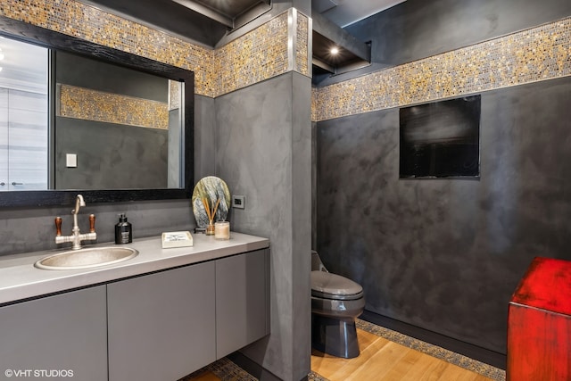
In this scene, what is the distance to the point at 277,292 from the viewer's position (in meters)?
1.77

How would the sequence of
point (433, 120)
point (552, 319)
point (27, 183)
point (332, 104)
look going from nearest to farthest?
point (552, 319)
point (27, 183)
point (433, 120)
point (332, 104)

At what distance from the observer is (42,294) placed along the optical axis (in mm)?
1036

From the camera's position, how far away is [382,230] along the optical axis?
2607 millimetres

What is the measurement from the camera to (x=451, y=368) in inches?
78.7

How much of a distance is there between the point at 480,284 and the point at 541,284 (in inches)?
35.2

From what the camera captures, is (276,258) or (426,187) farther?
(426,187)

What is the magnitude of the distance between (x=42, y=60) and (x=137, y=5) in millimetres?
642

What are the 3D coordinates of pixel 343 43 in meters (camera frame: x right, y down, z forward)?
(0.48, -1.20, 2.42)

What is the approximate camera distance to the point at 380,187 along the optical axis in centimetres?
262

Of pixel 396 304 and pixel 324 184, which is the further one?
pixel 324 184

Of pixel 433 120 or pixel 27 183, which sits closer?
pixel 27 183

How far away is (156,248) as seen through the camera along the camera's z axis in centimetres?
153

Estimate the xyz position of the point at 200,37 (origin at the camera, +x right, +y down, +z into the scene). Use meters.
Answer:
(-0.60, -1.08, 2.09)

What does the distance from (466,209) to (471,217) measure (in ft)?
0.21

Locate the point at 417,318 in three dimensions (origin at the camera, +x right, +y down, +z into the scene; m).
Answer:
(1.07, 1.03, 2.38)

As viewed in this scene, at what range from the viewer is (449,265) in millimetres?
2213

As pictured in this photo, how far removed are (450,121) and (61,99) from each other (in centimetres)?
247

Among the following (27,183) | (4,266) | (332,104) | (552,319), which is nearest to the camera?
(552,319)

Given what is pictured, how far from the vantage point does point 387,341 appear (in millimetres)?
2363

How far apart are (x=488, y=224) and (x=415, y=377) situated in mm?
1128

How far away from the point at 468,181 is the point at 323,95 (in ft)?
5.25

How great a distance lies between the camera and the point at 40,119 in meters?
1.48
